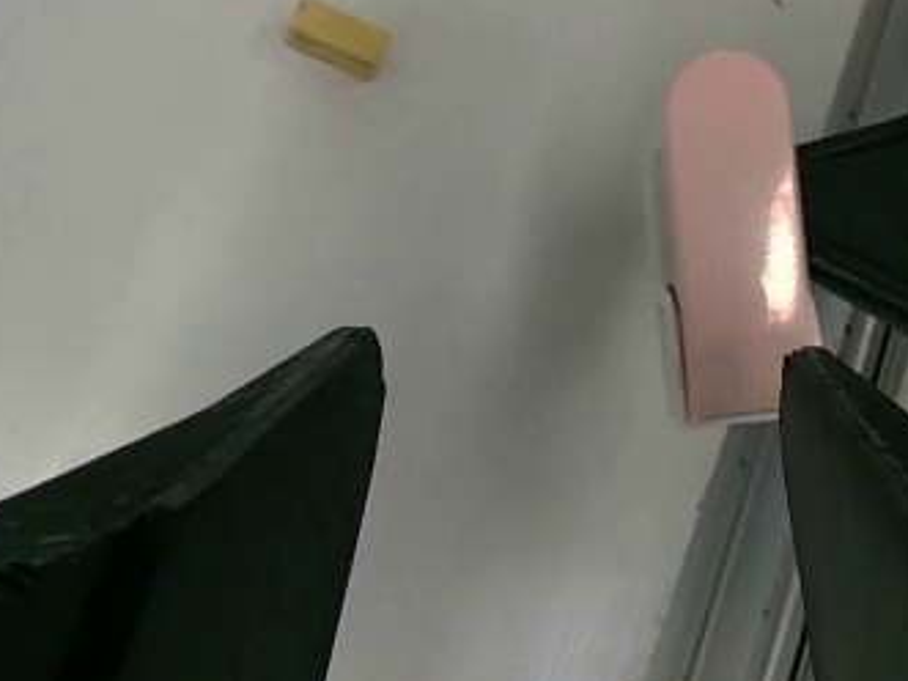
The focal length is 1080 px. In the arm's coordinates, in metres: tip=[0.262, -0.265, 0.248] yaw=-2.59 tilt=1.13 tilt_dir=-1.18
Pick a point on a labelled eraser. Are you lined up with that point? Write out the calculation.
Labelled eraser: pixel (333, 37)
Where the gripper would land if it went straight down: (370, 438)
Offset right in the picture: about -0.024 m
Offset up in the picture: about 0.133 m
Picture right, in the arm's axes = (cos(yaw), sin(yaw)) = (cos(-2.59), sin(-2.59)) = (-0.852, -0.524)
Picture up, in the arm's axes = (-sin(yaw), cos(yaw)) = (0.524, -0.852)
Move = offset right * picture right + offset up * picture up = -0.024 * (-0.852, -0.524) + 0.133 * (0.524, -0.852) = (0.090, -0.101) m
Target = tip + move = (0.262, -0.265) + (0.090, -0.101) = (0.352, -0.366) m
Distance to move = sqrt(0.090^2 + (-0.101)^2) = 0.135 m
Lined up (within 0.02 m)? 0.135 >= 0.02, so no
